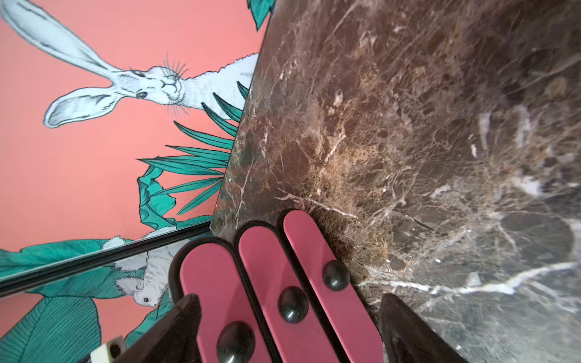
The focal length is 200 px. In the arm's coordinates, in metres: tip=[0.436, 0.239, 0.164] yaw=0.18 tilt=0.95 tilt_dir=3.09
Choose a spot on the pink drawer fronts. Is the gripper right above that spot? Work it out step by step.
Pink drawer fronts: pixel (261, 261)
Where the gripper would land: (424, 221)
Gap right in the picture ≈ -0.112 m
Gap up in the picture ≈ -0.060 m
Picture right, in the arm's axes = (cos(yaw), sin(yaw)) = (cos(0.18), sin(0.18)) = (0.984, 0.179)
Picture up, in the arm's axes = (-sin(yaw), cos(yaw)) = (-0.179, 0.984)
Move = gap right · picture right + gap up · picture up = -0.112 · (0.984, 0.179) + (-0.060) · (-0.179, 0.984) = (-0.099, -0.079) m
New position = tip + move = (0.436, 0.239) + (-0.099, -0.079) = (0.337, 0.160) m
Length of the move = √((-0.099)² + (-0.079)²) = 0.127 m
Lined up (within 0.02 m)? 0.127 ≥ 0.02, so no
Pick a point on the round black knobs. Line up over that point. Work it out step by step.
Round black knobs: pixel (293, 304)
Where the gripper would land: (424, 221)
Gap right in the picture ≈ -0.059 m
Gap up in the picture ≈ -0.075 m
Picture right, in the arm's axes = (cos(yaw), sin(yaw)) = (cos(0.18), sin(0.18)) = (0.984, 0.179)
Picture up, in the arm's axes = (-sin(yaw), cos(yaw)) = (-0.179, 0.984)
Move = gap right · picture right + gap up · picture up = -0.059 · (0.984, 0.179) + (-0.075) · (-0.179, 0.984) = (-0.045, -0.084) m
New position = tip + move = (0.436, 0.239) + (-0.045, -0.084) = (0.391, 0.155) m
Length of the move = √((-0.045)² + (-0.084)²) = 0.095 m
Lined up already (within 0.02 m)? 0.095 ≥ 0.02, so no
